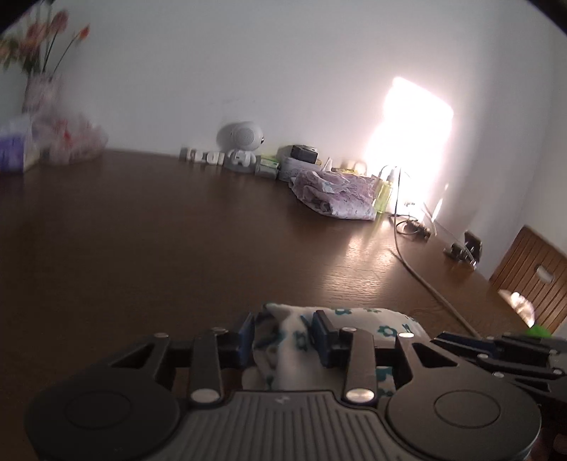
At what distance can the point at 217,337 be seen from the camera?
0.094 metres

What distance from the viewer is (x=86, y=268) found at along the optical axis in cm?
18.7

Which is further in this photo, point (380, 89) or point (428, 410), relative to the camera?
point (380, 89)

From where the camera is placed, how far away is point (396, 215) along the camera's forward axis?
2.143ft

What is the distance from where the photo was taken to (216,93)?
57.9 centimetres

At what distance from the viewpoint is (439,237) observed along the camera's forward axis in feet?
2.132

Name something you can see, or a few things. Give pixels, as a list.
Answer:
- cloth [287, 340]

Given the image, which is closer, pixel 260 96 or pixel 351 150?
pixel 260 96

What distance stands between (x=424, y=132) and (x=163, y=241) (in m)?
0.808

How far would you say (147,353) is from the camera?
0.261ft

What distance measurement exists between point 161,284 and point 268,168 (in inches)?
19.78

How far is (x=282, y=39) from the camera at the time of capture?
1.697ft

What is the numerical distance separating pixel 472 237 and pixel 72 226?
755 millimetres

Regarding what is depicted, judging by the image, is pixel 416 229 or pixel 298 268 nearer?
pixel 298 268

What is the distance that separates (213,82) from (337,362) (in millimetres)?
709

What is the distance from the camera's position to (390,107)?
25.30 inches

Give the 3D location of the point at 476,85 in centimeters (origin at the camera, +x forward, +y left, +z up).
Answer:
(58.9, -68.1, 60.0)

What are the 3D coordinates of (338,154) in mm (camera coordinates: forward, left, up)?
(708, -156, 289)
